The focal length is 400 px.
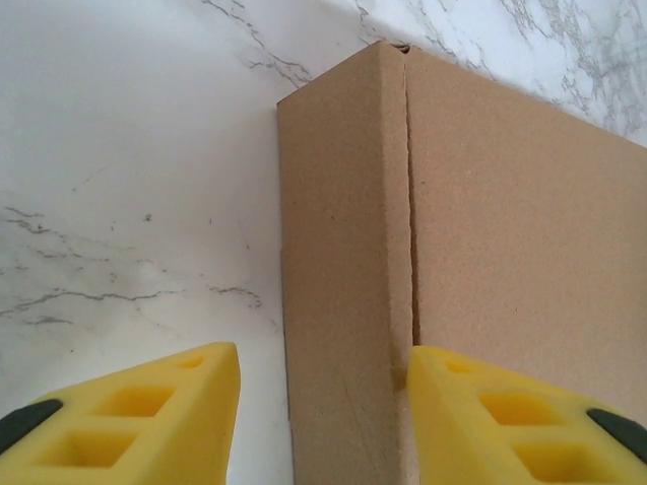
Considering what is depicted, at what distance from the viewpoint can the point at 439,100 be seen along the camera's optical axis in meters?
0.109

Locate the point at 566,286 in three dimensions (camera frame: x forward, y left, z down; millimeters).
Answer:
(158, -97, 18)

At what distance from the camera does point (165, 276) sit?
4.37 inches

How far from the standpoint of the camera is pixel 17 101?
0.299 feet

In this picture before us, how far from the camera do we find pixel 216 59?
0.122 metres

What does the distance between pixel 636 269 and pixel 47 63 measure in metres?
0.274

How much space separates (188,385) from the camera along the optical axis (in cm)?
7.1

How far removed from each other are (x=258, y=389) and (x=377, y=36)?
0.485ft

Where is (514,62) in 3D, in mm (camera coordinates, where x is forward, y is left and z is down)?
(245, -119, -112)

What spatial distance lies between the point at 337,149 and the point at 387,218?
2.6cm

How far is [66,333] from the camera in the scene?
9.6cm

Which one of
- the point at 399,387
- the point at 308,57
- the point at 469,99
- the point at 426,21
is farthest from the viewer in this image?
the point at 426,21

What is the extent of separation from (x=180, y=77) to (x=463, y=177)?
87 millimetres

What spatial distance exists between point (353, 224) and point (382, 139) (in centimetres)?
2.3

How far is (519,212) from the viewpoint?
13.5 cm

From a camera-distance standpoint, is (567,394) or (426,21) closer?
(567,394)

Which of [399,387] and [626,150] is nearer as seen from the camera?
[399,387]

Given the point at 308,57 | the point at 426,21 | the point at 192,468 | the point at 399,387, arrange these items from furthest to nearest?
1. the point at 426,21
2. the point at 308,57
3. the point at 399,387
4. the point at 192,468

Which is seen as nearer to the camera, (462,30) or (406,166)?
(406,166)

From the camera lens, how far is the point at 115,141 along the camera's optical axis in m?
0.104

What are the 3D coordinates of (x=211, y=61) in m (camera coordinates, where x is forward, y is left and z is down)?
(0.121, 0.034, -0.056)

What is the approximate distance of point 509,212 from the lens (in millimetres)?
131

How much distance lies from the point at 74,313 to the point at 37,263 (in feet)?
0.048
